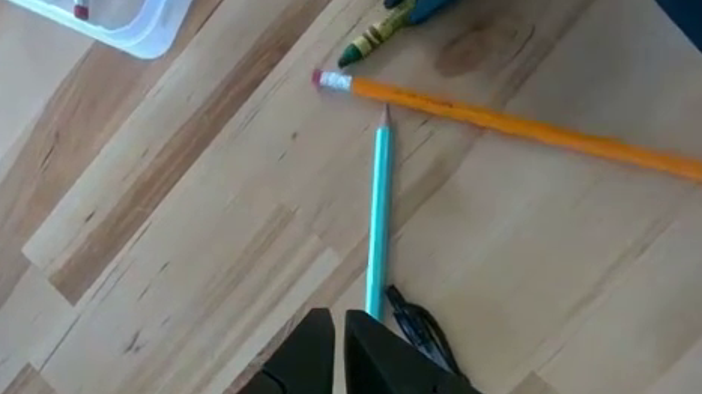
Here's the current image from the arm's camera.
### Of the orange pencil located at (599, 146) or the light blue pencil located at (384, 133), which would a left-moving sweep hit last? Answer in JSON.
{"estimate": "the light blue pencil"}

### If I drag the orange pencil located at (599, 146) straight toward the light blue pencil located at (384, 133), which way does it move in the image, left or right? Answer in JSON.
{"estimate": "left"}

